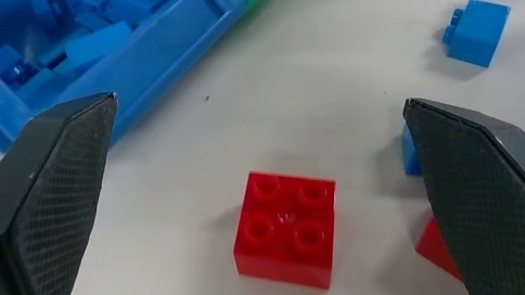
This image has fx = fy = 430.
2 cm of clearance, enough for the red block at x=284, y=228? Nope.
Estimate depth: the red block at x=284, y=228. 14.0 cm or so.
